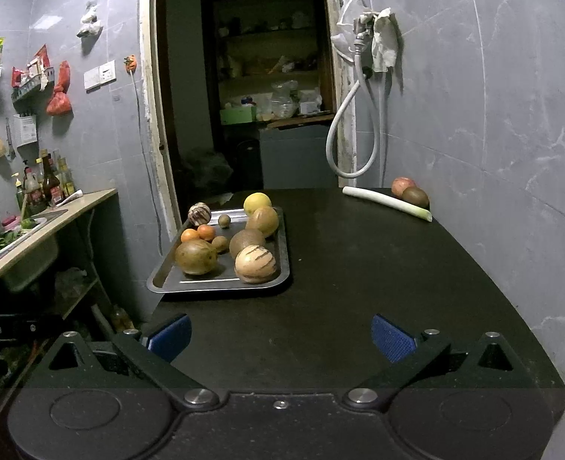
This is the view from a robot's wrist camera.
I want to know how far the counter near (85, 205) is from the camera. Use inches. I'd say 35.3 in.
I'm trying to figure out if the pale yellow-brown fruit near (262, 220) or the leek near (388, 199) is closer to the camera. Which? The pale yellow-brown fruit.
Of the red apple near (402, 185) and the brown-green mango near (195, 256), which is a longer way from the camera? The red apple is the farther one.
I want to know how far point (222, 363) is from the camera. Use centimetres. That's 25.8 cm.
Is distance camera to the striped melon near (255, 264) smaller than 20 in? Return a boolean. True
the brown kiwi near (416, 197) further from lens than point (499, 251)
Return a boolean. True
